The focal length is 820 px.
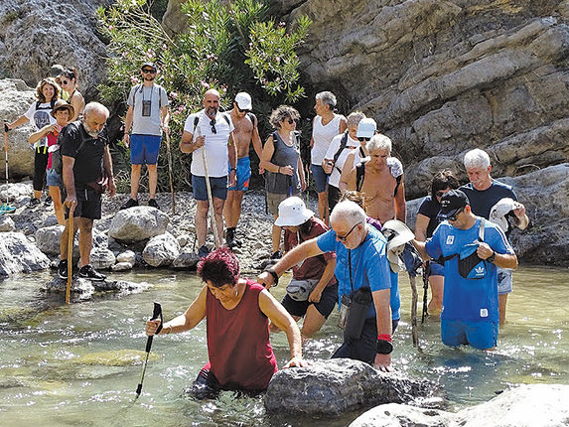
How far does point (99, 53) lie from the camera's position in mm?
17435

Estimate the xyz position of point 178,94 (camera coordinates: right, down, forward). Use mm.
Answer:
(-1793, -2004, 13965)

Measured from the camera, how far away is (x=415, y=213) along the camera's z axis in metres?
12.2

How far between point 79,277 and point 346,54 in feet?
26.2

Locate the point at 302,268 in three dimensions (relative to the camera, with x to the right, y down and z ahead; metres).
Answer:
(0.16, 0.48, 7.15)

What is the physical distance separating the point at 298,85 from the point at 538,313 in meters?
7.92

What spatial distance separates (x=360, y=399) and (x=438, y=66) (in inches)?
400

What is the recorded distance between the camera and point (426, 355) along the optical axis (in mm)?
7072

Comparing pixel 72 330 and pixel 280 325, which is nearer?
pixel 280 325

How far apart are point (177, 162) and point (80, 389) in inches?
337

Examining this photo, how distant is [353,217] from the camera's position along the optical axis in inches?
223

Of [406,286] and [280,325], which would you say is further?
[406,286]

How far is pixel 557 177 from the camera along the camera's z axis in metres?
12.0

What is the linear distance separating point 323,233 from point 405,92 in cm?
879

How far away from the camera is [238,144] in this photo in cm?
1127

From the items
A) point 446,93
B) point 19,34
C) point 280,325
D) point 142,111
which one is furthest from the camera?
point 19,34

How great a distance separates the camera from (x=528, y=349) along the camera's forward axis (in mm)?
7298

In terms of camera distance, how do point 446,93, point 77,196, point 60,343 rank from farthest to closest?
point 446,93
point 77,196
point 60,343

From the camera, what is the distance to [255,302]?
218 inches

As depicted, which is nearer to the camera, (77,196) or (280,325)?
(280,325)

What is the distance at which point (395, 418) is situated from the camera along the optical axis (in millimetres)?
4511

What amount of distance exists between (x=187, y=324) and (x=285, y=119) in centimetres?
507

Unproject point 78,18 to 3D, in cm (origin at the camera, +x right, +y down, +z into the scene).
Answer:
(-438, -416, 1768)
